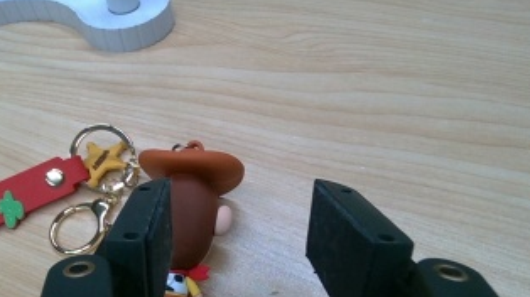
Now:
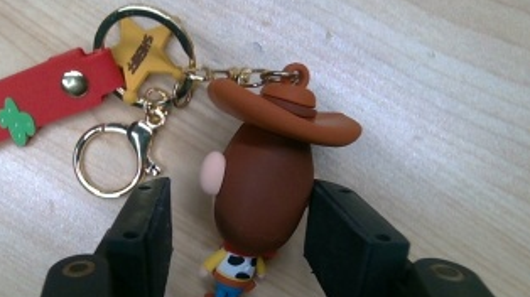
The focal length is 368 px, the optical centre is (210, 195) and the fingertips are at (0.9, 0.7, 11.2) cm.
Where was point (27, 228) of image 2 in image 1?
[4, 290]
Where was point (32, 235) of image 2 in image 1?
[7, 295]
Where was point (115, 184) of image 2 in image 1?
[80, 245]
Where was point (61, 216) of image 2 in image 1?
[34, 276]
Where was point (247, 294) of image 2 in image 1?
out of view
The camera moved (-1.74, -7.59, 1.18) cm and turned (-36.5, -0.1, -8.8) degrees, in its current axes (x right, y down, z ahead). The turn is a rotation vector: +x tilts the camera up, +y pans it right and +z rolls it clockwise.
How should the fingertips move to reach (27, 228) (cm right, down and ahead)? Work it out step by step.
Match in image 1: (4, 290)
Lens distortion: small
Corrected for the turn = (4, 290) rotated by (36.5, 0.1, 8.8) degrees = (-4, 10)
Disparity in y = 10 − 228 = -218 px
Pixels from centre = 10 − 195 = -185 px
Depth = (focal length × move down − pixels from centre × move ahead) / disparity = (368 × (-7.59) − (-185) × 1.18) / (-218) = (-2793.12 − (-218.3)) / (-218) = -2574.82 / (-218) = 11.8 cm
Right of the camera = (x − centre x) × depth / focal length = (27 − 210) × 11.8 / 368 = -5.9 cm
Down from the camera = (y − centre y) × depth / focal length = (228 − 195) × 11.8 / 368 = 1.1 cm
Offset = (right, down, depth) − fingertips = (-5.9, 1.1, 11.8) − (0.9, 0.7, 11.2) = (-6.8, 0.4, 0.6) cm
Is that point where the fingertips would close? no
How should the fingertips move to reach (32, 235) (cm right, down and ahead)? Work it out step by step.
Match in image 1: (7, 295)
Lens distortion: small
Corrected for the turn = (7, 295) rotated by (36.5, 0.1, 8.8) degrees = (1, 17)
Disparity in y = 17 − 235 = -218 px
Pixels from centre = 17 − 195 = -178 px
Depth = (focal length × move down − pixels from centre × move ahead) / disparity = (368 × (-7.59) − (-178) × 1.18) / (-218) = (-2793.12 − (-210.04)) / (-218) = -2583.08 / (-218) = 11.8 cm
Right of the camera = (x − centre x) × depth / focal length = (32 − 210) × 11.8 / 368 = -5.7 cm
Down from the camera = (y − centre y) × depth / focal length = (235 − 195) × 11.8 / 368 = 1.3 cm
Offset = (right, down, depth) − fingertips = (-5.7, 1.3, 11.8) − (0.9, 0.7, 11.2) = (-6.6, 0.6, 0.6) cm
Is that point where the fingertips would close? no
